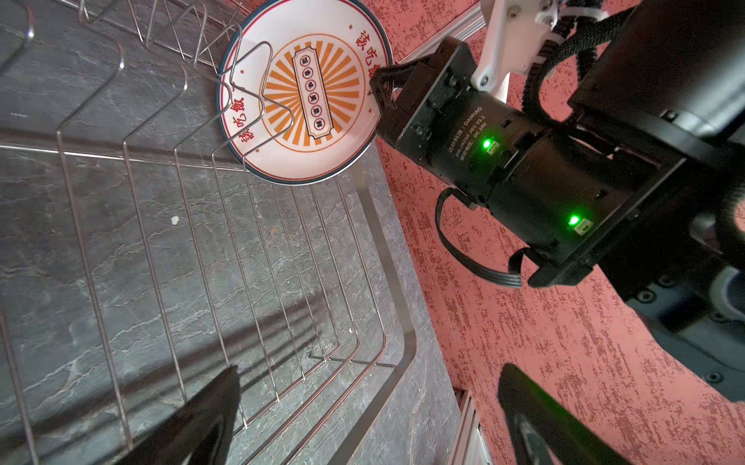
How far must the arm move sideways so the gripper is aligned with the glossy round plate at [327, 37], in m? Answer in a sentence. I need to move sideways to line up with the glossy round plate at [327, 37], and the move is 0.040 metres left.
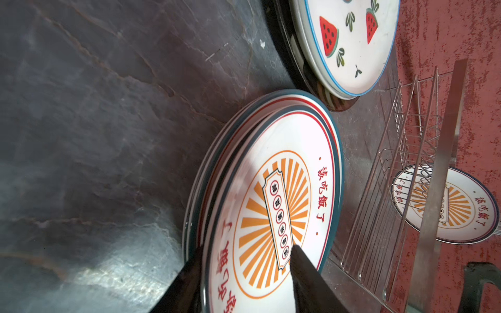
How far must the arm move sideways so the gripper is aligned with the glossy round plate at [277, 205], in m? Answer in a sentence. I need to move sideways to line up with the glossy round plate at [277, 205], and the move is 0.025 metres right.
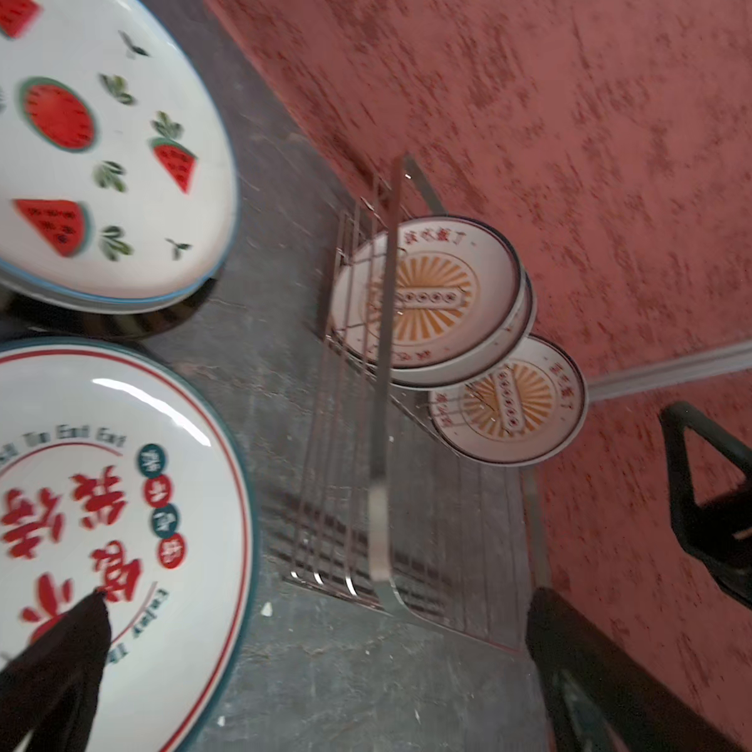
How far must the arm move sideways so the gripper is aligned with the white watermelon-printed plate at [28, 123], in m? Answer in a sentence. I need to move sideways to line up with the white watermelon-printed plate at [28, 123], and the move is 0.153 metres left.
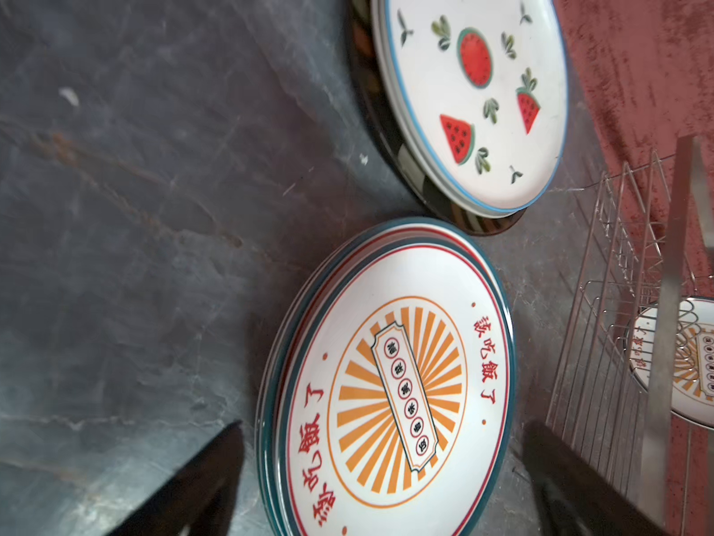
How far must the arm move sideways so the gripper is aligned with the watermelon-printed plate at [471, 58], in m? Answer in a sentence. I need to move sideways to line up with the watermelon-printed plate at [471, 58], and the move is 0.066 metres right.
